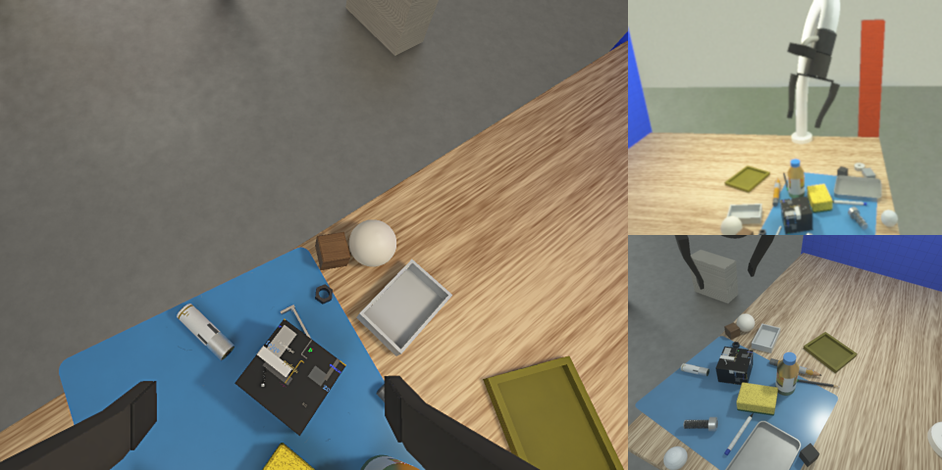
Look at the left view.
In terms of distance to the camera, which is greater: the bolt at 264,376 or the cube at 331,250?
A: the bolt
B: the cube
B
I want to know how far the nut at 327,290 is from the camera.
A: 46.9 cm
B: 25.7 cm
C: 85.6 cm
A
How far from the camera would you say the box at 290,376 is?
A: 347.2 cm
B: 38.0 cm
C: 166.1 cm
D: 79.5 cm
B
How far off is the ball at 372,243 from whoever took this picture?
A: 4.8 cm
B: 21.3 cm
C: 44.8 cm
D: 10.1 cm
C
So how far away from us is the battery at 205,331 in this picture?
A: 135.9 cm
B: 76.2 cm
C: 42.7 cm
C
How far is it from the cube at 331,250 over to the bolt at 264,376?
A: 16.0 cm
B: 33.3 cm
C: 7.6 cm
A
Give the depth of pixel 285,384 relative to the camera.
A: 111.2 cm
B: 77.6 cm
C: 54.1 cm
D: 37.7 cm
D
